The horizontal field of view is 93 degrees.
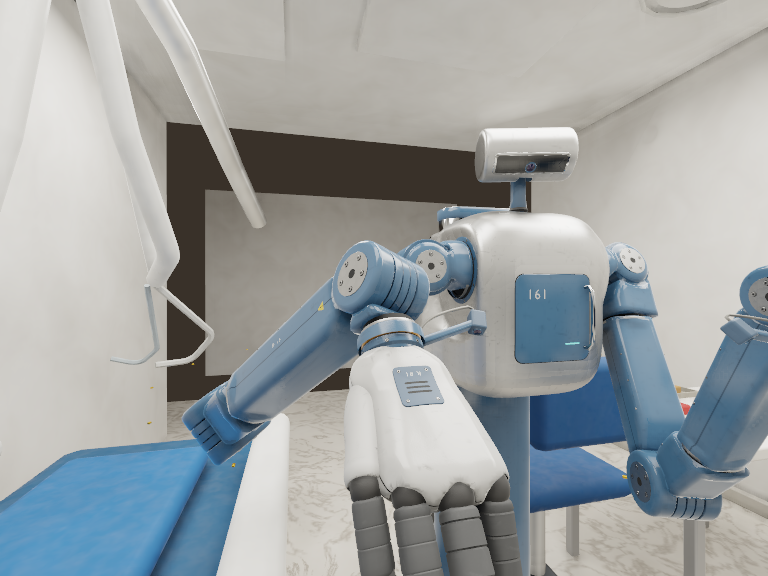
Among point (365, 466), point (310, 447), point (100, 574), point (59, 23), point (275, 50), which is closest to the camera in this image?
point (365, 466)

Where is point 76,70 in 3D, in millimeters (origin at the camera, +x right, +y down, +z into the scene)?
(-1720, -1217, 2032)

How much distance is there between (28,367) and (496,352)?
6.832ft

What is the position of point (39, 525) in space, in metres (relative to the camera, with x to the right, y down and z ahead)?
(-0.833, 0.574, 0.879)

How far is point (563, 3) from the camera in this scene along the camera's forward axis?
2.006m

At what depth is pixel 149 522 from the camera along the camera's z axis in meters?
0.889

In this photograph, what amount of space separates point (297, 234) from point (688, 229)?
16.880 ft

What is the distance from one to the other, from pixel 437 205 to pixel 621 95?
12.862 ft

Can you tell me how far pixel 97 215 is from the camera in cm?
224.7

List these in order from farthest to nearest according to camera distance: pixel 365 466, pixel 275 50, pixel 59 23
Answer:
pixel 275 50 > pixel 59 23 > pixel 365 466

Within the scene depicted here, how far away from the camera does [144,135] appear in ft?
9.714

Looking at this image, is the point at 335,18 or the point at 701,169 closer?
the point at 335,18

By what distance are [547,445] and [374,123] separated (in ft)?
10.542

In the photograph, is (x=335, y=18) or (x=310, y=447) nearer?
(x=335, y=18)

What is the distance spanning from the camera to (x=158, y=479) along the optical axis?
3.575ft

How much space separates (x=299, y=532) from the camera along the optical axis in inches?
82.20

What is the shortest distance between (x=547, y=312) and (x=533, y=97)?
9.769ft

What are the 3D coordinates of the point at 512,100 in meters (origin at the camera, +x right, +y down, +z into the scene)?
(1.095, -1.598, 3.096)

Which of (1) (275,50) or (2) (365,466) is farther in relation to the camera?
(1) (275,50)

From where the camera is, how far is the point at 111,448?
1.462m

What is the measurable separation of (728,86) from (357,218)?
488.6 centimetres

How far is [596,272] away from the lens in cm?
78.0

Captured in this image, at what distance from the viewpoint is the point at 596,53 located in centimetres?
247.8
